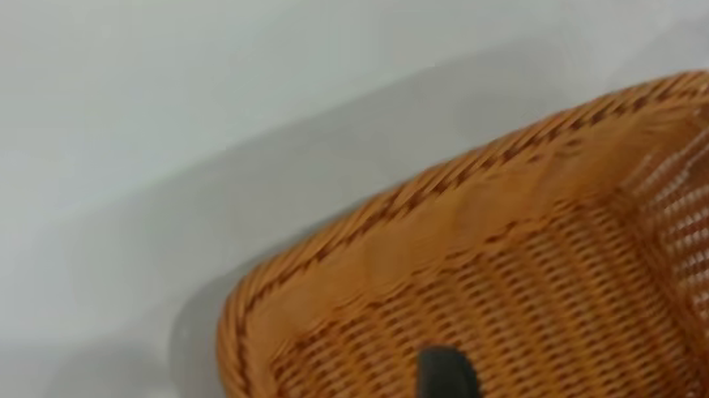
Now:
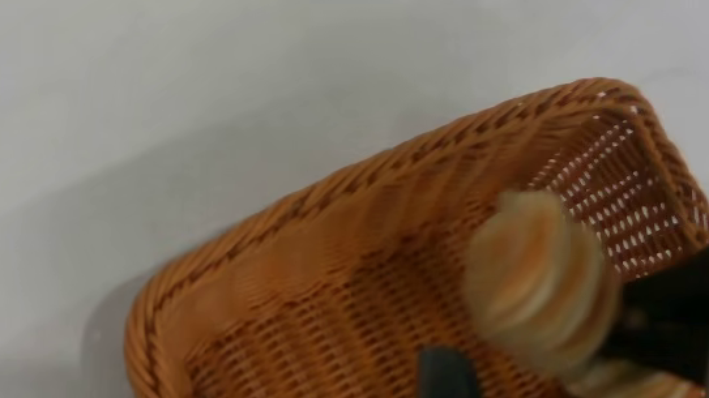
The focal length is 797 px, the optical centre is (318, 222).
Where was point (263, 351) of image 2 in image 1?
[347, 352]
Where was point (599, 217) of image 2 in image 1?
[698, 216]
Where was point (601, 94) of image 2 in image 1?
[703, 88]
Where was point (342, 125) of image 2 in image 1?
[425, 122]
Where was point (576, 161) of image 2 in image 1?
[673, 157]
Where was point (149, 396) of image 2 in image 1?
[240, 397]
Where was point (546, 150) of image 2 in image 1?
[642, 147]
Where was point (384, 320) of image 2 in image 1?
[469, 322]
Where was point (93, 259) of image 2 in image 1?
[179, 257]
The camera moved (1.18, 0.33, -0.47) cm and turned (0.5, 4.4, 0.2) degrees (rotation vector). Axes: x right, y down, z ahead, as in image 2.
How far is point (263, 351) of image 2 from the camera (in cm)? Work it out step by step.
Match in image 1: (347, 352)
Lens distortion: small
Corrected for the turn = (347, 352) rotated by (-0.5, -4.4, -0.2) degrees = (286, 359)
Parallax in x = 286 - 263 = 23 px
Pixels from centre = 286 - 318 = -32 px
Depth = (focal length · move right - pixels from centre · move ahead) / parallax = (797 · 1.18 - (-32) · (-0.47)) / 23 = (940.46 - 15.04) / 23 = 925.42 / 23 = 40.2 cm
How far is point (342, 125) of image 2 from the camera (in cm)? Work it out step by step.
Match in image 1: (425, 122)
Lens distortion: small
Corrected for the turn = (425, 122) rotated by (-0.5, -4.4, -0.2) degrees = (363, 129)
Parallax in x = 363 - 342 = 21 px
Pixels from centre = 363 - 318 = 45 px
Depth = (focal length · move right - pixels from centre · move ahead) / parallax = (797 · 1.18 - 45 · (-0.47)) / 21 = (940.46 - (-21.15)) / 21 = 961.61 / 21 = 45.8 cm
